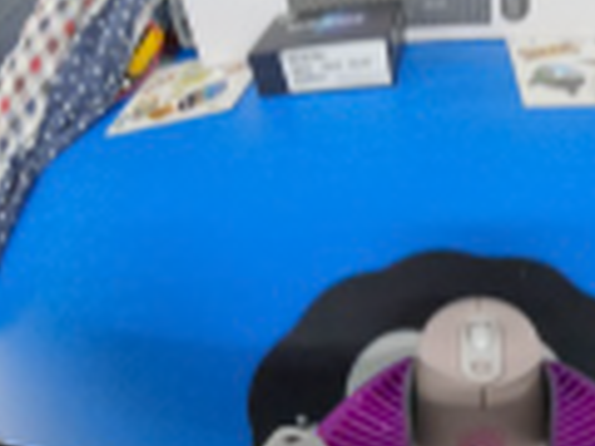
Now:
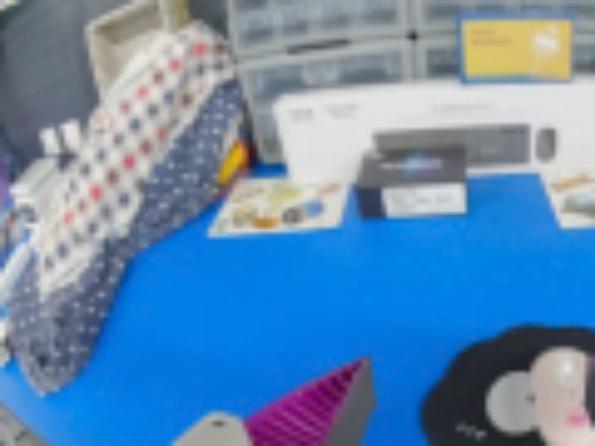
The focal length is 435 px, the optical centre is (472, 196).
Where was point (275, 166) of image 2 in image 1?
[191, 49]
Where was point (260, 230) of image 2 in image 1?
[154, 121]
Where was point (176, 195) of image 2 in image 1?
[80, 93]
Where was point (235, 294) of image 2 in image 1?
[107, 202]
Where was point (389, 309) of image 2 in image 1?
[255, 217]
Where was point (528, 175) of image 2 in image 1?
[489, 40]
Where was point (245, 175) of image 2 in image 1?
[161, 64]
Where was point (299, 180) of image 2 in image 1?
[210, 61]
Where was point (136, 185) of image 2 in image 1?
[41, 89]
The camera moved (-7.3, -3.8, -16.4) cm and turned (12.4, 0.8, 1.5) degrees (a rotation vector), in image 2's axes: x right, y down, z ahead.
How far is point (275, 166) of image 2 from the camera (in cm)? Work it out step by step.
In image 1: (191, 49)
Lens distortion: too large to triangulate
Depth by eye ≈ 71.7 cm
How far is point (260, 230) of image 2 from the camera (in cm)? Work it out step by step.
In image 1: (154, 121)
Lens distortion: too large to triangulate
Depth by eye ≈ 56.0 cm
